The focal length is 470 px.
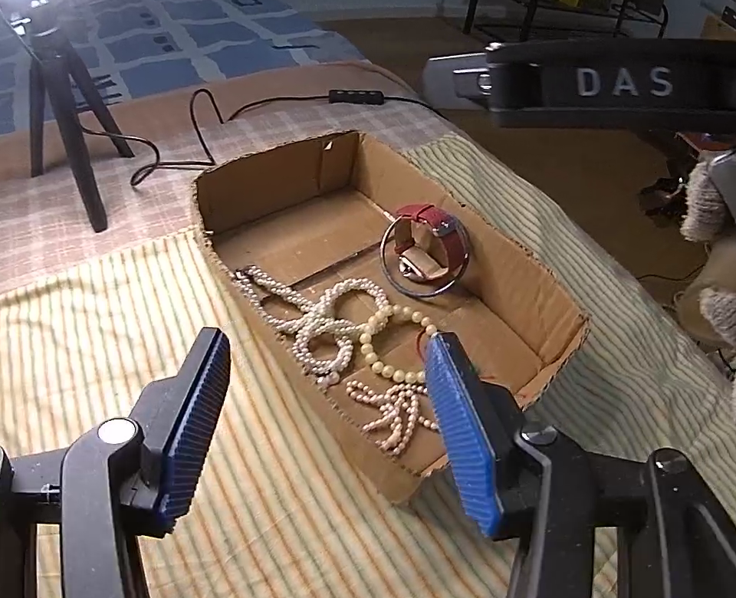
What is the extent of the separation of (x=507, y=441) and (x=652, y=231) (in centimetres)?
124.6

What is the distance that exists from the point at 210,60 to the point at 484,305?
0.564m

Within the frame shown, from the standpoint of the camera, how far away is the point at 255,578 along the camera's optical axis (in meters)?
0.223

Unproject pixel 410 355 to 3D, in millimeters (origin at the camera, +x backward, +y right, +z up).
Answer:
(-326, 30, -39)

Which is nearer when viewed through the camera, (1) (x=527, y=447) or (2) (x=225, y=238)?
(1) (x=527, y=447)

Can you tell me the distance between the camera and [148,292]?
32.6cm

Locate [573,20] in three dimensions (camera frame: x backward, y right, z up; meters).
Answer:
(-2.180, 1.233, 1.523)

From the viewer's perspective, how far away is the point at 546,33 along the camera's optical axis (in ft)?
6.530

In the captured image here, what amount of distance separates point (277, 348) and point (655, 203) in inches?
48.88

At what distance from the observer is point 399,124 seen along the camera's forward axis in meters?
0.536

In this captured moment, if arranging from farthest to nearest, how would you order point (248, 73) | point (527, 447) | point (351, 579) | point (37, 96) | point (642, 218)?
point (642, 218) > point (248, 73) > point (37, 96) > point (351, 579) > point (527, 447)

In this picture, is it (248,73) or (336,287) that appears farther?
(248,73)

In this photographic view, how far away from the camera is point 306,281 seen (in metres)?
0.354

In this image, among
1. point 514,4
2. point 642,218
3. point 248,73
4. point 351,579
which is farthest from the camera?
point 514,4

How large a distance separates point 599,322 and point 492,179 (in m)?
0.193

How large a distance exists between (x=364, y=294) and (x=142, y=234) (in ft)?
0.631

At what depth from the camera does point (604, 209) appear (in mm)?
1104

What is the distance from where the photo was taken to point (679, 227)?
1.107 meters

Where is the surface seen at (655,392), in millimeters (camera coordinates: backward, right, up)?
(-334, 236, -86)

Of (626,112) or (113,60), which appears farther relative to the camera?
(113,60)

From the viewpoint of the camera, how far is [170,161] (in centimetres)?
43.2

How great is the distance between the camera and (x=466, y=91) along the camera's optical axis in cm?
14.2

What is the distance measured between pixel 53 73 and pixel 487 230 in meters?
0.369
